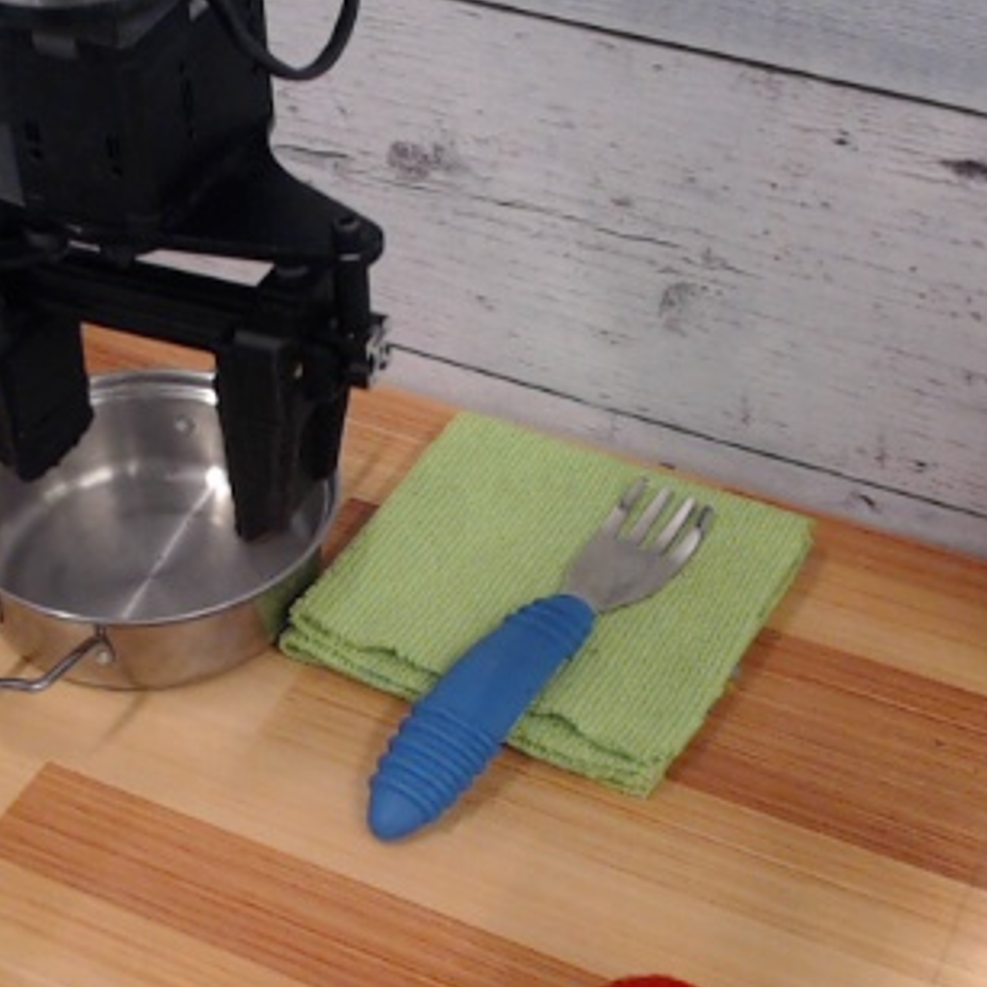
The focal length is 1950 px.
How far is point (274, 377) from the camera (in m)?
0.344
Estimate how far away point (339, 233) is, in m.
0.335
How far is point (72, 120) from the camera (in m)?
0.328
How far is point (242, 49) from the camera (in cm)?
34.8
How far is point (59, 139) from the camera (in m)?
0.333
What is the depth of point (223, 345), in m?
0.344
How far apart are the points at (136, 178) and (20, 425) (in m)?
0.074
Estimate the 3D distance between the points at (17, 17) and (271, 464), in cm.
9.1
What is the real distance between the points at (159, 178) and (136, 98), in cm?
1.6
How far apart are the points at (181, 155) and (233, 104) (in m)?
0.019
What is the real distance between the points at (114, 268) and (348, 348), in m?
0.051
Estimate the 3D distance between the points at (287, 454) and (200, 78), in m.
0.067
